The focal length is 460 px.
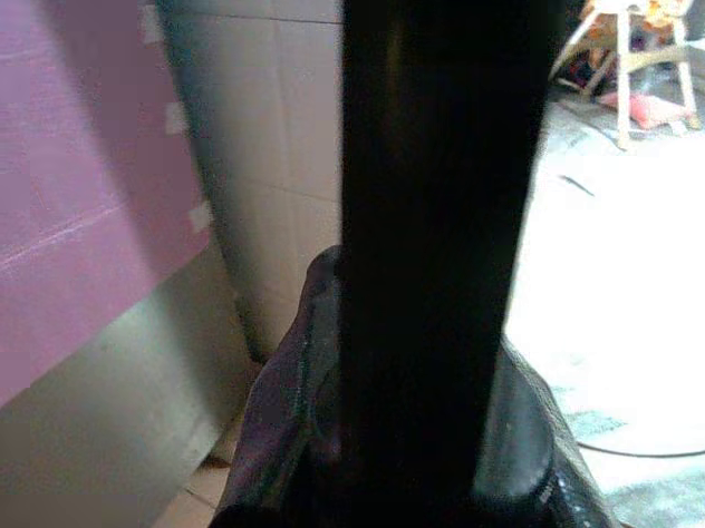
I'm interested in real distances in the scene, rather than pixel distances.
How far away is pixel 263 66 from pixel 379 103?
1.993ft

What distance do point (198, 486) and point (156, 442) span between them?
21.5cm

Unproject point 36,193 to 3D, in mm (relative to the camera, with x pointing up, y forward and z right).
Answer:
(67, 429, -299)

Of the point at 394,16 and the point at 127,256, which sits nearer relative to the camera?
the point at 394,16

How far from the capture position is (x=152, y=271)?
1.893 feet

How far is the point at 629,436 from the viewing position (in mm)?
890

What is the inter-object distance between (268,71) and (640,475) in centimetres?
94.1

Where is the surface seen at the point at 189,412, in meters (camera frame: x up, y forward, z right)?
(-0.237, 0.721, -0.260)

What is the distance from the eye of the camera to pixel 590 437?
35.06 inches

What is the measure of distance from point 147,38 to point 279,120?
0.19 meters

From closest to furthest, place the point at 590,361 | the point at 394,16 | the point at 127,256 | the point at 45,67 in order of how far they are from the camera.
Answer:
the point at 394,16
the point at 45,67
the point at 127,256
the point at 590,361

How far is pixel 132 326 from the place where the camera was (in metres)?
0.57

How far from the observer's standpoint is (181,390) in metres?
0.69

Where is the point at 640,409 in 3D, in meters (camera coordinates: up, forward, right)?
(-0.302, 0.935, 0.598)

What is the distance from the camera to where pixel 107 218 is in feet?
1.65

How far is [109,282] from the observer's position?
522 millimetres

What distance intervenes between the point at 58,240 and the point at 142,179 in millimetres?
118

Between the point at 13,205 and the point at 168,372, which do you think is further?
the point at 168,372

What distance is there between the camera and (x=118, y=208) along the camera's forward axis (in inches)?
20.20

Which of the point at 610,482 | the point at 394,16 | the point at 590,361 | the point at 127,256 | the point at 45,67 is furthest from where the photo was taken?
the point at 590,361

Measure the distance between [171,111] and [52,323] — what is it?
0.28 m

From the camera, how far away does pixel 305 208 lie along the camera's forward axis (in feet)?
2.30

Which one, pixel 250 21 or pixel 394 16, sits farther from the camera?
pixel 250 21
